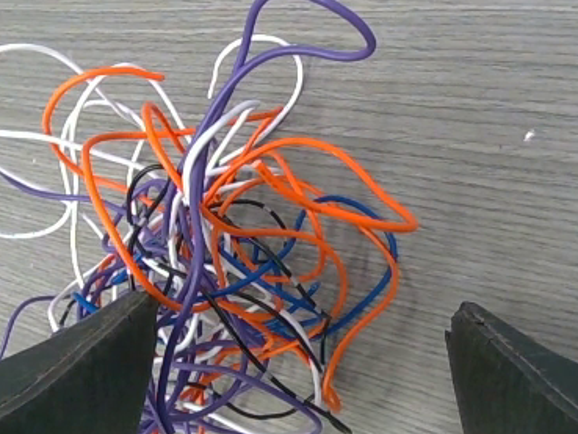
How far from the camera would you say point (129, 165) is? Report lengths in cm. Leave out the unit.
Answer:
25.6
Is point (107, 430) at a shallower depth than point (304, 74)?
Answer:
yes
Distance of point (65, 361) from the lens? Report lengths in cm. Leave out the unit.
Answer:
10.0
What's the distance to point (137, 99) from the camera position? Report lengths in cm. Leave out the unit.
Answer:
26.4
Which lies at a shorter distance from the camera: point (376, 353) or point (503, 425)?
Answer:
point (503, 425)
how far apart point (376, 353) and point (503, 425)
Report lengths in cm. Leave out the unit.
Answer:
9.3
